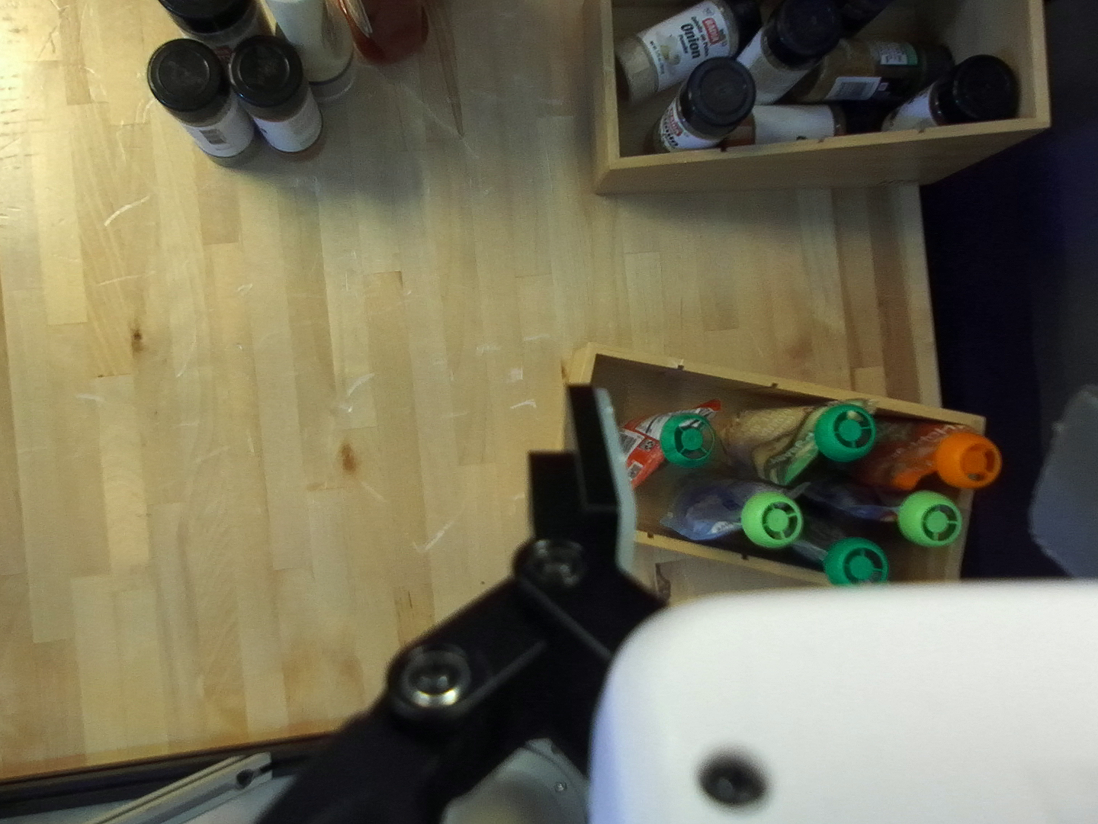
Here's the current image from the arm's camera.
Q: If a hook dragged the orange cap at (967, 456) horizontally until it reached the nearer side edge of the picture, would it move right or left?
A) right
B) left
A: A
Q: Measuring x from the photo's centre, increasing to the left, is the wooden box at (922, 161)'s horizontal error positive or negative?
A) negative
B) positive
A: A
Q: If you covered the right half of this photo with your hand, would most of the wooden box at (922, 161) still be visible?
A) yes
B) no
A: B
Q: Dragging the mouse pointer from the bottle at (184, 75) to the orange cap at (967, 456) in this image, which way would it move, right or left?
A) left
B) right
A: B
